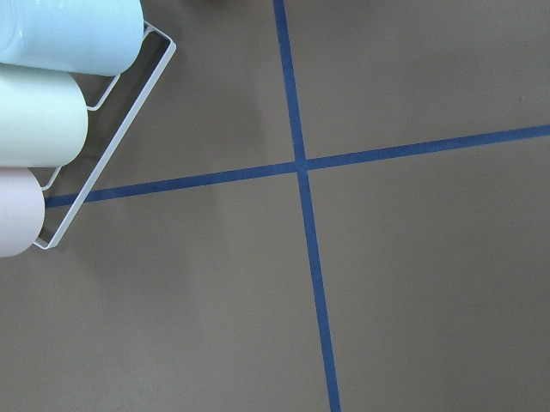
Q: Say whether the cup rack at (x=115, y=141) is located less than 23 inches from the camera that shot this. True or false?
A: true
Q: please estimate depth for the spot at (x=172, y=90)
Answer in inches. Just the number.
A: 14
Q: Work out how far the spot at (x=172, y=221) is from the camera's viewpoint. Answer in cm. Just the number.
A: 38
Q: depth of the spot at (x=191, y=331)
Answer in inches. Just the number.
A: 15
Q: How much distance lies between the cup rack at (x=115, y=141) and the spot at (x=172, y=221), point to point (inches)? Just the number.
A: 4
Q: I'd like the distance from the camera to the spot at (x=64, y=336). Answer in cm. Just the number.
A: 39
